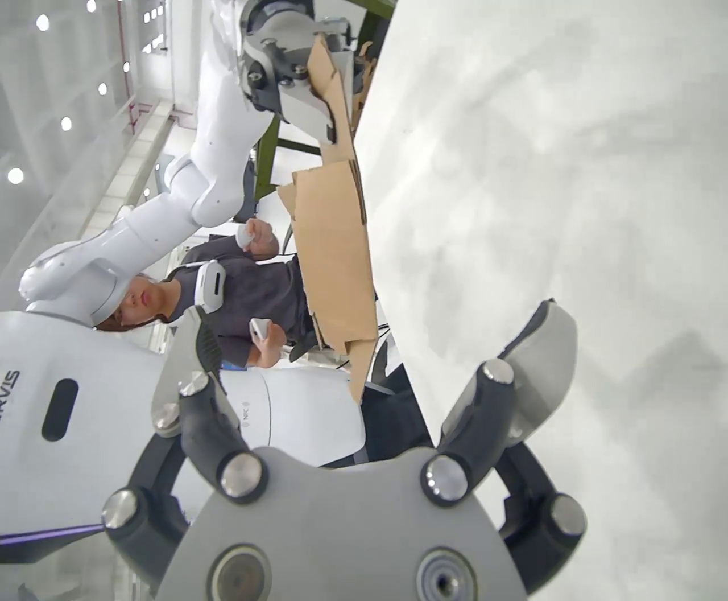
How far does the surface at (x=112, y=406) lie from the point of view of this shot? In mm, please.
Roughly 309mm.
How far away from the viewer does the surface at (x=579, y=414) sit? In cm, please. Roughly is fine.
Roughly 20cm.
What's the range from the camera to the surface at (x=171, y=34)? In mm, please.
Roughly 4280mm.
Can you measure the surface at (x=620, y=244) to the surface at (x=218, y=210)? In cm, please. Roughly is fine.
Roughly 55cm.
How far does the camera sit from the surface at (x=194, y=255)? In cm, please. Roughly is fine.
Roughly 98cm.
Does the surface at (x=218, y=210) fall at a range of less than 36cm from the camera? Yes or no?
No.
